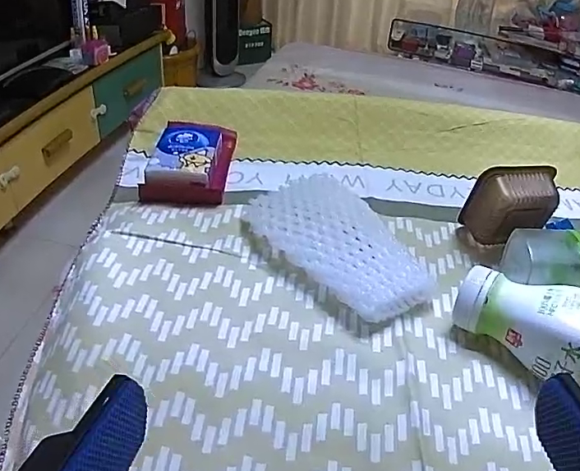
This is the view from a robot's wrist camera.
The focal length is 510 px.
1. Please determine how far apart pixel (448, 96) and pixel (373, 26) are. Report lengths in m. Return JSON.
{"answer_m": 0.98}
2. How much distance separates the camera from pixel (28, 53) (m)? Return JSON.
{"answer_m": 1.64}
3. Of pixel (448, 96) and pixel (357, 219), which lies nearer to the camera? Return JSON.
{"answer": "pixel (357, 219)"}
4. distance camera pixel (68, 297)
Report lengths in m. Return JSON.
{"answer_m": 0.31}
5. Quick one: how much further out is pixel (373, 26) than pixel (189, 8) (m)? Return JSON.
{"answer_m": 0.39}
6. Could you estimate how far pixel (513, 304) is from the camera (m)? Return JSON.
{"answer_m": 0.27}
